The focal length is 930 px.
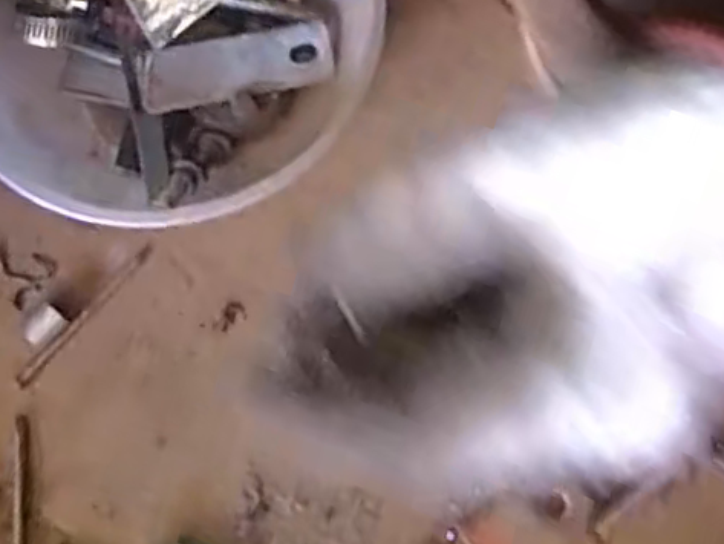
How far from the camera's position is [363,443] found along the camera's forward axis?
231 millimetres

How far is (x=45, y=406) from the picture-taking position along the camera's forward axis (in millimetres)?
380

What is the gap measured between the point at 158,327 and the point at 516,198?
21.5 cm

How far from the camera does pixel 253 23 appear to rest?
0.377 meters

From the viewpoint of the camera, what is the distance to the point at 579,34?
1.245 ft

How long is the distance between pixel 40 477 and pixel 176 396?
0.061m

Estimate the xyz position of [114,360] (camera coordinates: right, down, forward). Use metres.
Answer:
(-0.104, 0.036, 0.388)

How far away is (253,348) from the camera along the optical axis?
389 millimetres

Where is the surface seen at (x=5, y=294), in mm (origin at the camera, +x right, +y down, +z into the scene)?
(-152, 10, 387)

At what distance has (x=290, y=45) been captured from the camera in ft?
1.239

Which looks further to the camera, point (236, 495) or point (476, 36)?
point (476, 36)

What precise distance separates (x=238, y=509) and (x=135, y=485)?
4.2 cm

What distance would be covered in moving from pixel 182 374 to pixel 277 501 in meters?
0.063

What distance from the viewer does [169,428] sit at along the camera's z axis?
38.5 cm

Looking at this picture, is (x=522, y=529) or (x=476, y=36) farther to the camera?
(x=476, y=36)

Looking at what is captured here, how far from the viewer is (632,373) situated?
0.206m

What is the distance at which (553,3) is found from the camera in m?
0.388

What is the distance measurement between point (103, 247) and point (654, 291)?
9.94 inches

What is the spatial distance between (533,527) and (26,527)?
19.5 cm

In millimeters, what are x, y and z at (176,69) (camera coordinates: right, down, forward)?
(-77, -83, 370)
